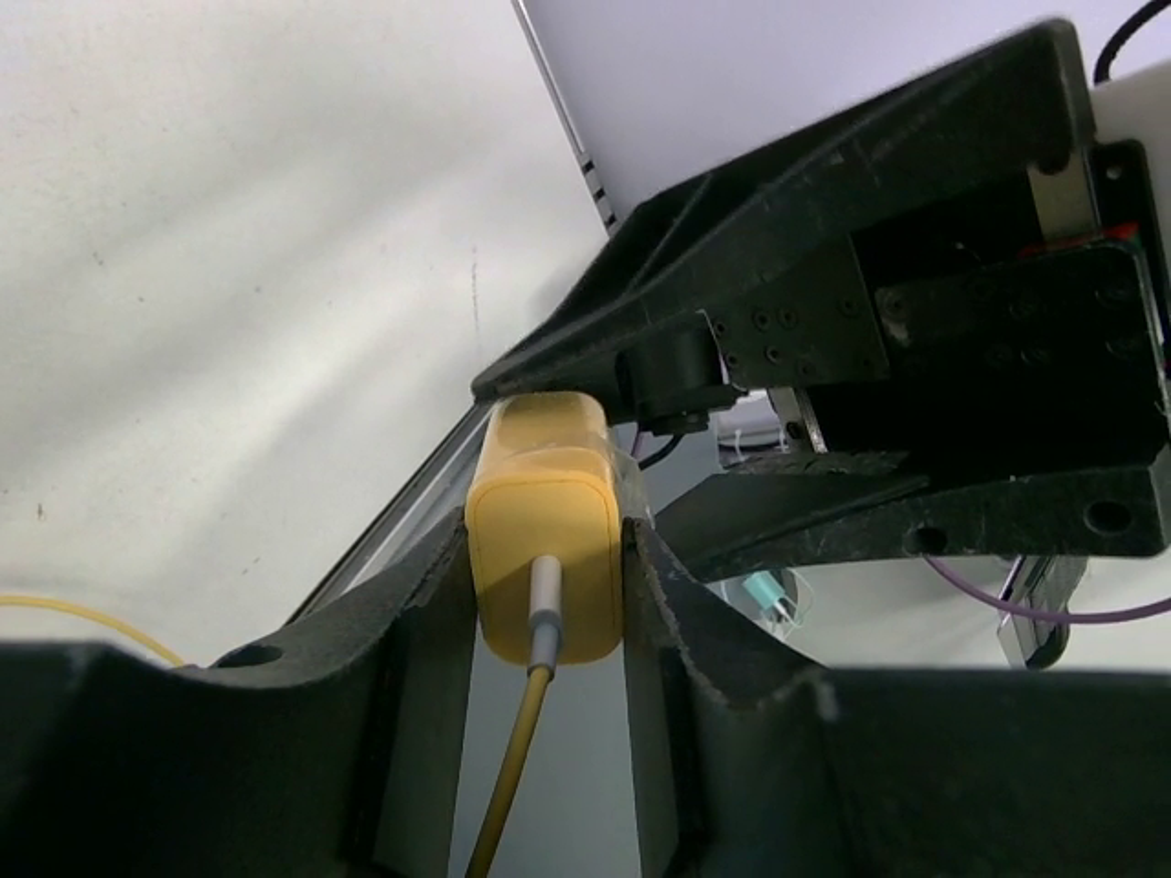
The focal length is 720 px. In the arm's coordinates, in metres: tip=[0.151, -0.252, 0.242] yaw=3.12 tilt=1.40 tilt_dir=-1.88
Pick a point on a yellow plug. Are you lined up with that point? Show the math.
Yellow plug: at (542, 498)
Where the gripper would land if lowered straight down: (46, 600)
Gap right in the image ≈ -0.021 m (measured parallel to the ground, though from here the point appears right of the landing spot)
Gap up in the image ≈ 0.000 m
Image right, in the arm's axes = (cos(yaw), sin(yaw)) = (cos(3.12), sin(3.12)) = (-1.000, 0.022)
Image up, in the arm's axes = (-sin(yaw), cos(yaw)) = (-0.022, -1.000)
Move = gap right × image right + gap up × image up = -0.021 × (-1.000, 0.022) + 0.000 × (-0.022, -1.000) = (0.021, 0.000) m
Target = tip + move = (0.151, -0.252) + (0.021, 0.000) = (0.172, -0.252) m
Distance to move = √(0.021² + 0.000²) = 0.021 m
Lined up (within 0.02 m)? 0.021 ≥ 0.02, so no
